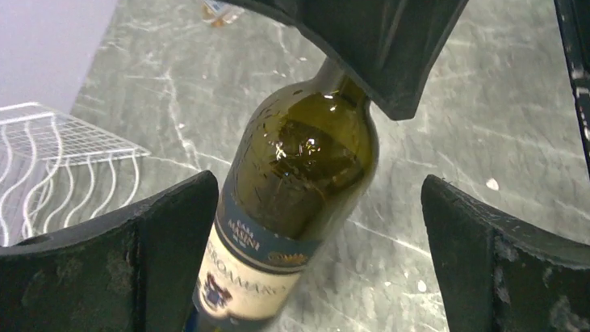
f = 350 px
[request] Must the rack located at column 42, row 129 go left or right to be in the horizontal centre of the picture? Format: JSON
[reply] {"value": "right"}
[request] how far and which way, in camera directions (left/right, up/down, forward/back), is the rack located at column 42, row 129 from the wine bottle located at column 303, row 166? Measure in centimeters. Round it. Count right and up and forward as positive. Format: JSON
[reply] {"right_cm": -31, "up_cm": 2, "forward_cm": 23}
